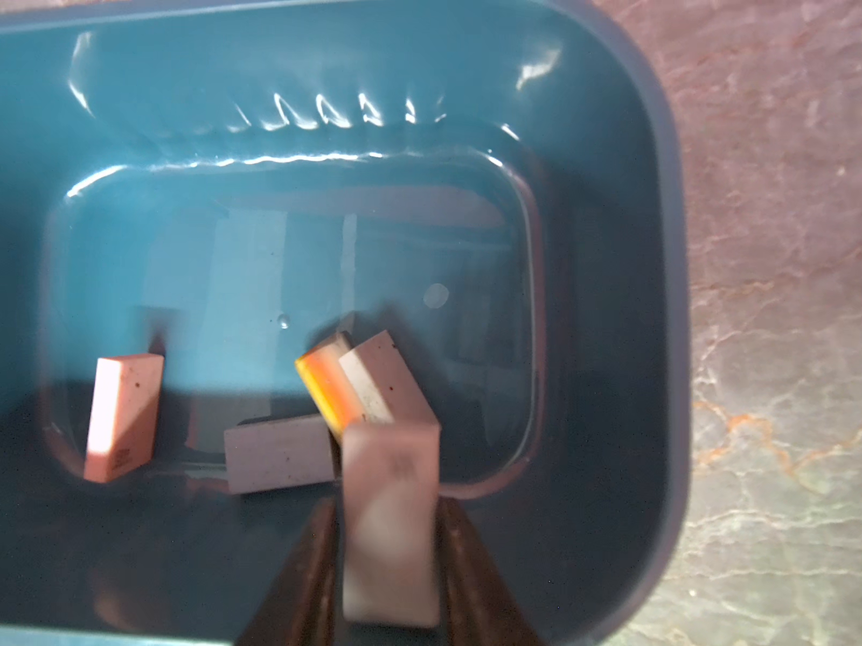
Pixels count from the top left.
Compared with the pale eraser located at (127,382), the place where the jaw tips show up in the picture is lower.
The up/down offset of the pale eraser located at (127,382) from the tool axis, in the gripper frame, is 0.3 cm up.
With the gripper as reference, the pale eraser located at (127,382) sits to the left.
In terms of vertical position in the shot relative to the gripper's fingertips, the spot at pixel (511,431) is further up.
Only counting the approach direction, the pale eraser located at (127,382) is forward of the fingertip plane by 5.3 cm.
